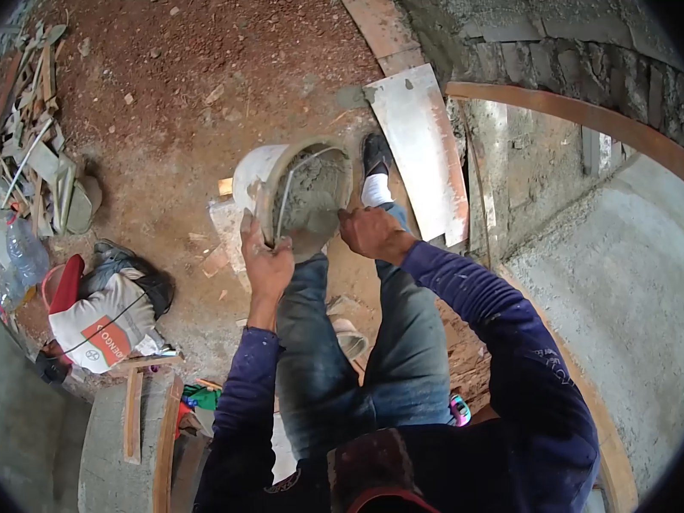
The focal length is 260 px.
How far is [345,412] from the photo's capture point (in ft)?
1.489

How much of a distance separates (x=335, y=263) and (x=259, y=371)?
85.4cm

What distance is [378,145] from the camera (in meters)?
0.822

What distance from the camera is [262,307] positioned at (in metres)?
0.362

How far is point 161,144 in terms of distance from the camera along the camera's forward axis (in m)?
0.715

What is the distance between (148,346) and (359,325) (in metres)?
1.268

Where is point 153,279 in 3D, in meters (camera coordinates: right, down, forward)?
(-0.799, 0.104, 0.906)

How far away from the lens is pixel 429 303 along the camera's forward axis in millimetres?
555

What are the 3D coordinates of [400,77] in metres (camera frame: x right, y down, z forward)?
(0.192, -0.564, 0.675)

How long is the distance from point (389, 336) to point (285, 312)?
238 millimetres

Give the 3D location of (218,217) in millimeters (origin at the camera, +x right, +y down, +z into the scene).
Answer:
(-458, -145, 897)

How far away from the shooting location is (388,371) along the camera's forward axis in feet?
1.653

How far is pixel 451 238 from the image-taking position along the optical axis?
3.804 feet

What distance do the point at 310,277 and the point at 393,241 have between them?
1.282 feet

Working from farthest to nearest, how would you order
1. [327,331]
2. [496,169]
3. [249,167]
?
[496,169]
[327,331]
[249,167]

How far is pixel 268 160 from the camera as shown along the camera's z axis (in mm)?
423

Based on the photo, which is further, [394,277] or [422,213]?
[422,213]

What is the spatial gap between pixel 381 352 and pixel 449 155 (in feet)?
2.488

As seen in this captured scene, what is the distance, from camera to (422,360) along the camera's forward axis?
1.598ft

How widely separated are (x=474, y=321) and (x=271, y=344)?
1.002ft

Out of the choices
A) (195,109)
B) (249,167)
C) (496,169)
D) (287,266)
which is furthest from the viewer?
(496,169)

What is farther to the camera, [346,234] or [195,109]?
[195,109]

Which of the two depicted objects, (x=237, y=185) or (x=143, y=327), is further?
(x=143, y=327)
